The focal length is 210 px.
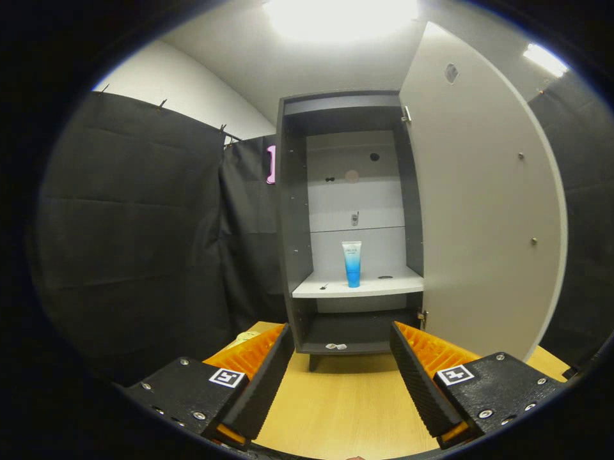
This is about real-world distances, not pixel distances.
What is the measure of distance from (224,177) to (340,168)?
710 millimetres

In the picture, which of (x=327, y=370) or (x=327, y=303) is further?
(x=327, y=303)

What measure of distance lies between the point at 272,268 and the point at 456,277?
0.857 metres

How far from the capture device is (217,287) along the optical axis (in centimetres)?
102.6

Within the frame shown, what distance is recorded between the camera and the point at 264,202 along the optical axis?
1081mm

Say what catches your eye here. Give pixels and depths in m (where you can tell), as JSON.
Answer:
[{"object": "wooden tabletop", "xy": [345, 402]}, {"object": "white shelf", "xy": [326, 291], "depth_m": 0.497}, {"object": "tall dark grey cabinet", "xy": [291, 218], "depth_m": 0.581}]

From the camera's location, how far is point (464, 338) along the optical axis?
0.230m

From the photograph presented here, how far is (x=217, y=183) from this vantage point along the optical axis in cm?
116.4

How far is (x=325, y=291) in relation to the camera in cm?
50.4

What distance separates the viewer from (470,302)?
235mm

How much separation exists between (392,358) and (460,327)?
1.273 feet

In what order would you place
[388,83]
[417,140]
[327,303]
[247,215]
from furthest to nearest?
[388,83] → [247,215] → [327,303] → [417,140]

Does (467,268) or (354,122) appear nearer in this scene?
(467,268)

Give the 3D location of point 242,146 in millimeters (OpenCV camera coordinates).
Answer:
(-411, -572, 1138)

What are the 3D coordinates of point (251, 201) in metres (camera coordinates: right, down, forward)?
(-0.301, -0.174, 1.095)

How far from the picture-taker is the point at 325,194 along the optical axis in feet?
2.569

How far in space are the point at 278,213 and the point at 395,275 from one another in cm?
39.4

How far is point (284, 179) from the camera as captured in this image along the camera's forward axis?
0.533 m
